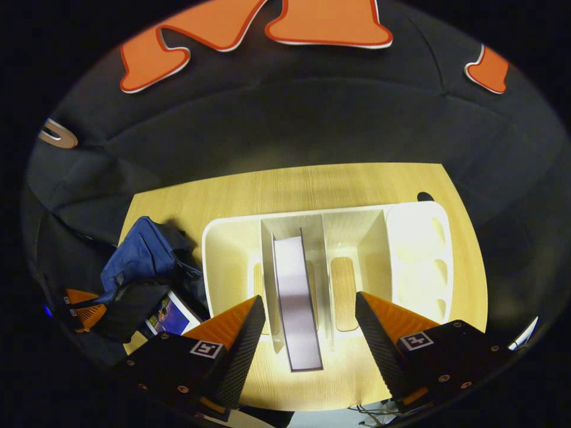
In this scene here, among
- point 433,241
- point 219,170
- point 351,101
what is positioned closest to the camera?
point 433,241

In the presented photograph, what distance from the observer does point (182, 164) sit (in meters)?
0.397

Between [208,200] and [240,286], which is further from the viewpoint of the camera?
[208,200]

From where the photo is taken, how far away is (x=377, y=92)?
0.211 meters

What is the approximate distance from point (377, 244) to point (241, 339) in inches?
9.42

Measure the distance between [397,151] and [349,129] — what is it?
18.3cm

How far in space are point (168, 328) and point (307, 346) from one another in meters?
0.338

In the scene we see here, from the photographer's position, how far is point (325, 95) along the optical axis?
0.228m

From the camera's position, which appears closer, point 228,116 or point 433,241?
point 433,241

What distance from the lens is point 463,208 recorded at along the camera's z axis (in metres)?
0.381

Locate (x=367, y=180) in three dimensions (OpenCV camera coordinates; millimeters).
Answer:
(218, -103, 470)

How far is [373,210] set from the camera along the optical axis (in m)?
0.218

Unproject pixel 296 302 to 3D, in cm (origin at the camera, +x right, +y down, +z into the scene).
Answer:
(0.7, 7.6, 13.1)

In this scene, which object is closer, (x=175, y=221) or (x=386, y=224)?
(x=386, y=224)

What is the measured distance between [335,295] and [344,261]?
8.2 cm

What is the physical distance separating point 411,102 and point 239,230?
1.218 ft

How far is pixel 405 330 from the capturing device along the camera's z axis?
6.8 cm

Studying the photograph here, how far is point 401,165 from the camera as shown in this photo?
0.478 metres

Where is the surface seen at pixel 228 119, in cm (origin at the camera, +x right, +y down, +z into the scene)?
(-9.5, -17.5, 26.7)

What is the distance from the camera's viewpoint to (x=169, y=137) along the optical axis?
28.0cm

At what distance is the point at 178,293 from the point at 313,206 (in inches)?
14.95

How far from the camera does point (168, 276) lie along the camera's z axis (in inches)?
13.30

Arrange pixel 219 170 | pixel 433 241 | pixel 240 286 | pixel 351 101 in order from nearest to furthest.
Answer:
1. pixel 433 241
2. pixel 351 101
3. pixel 240 286
4. pixel 219 170
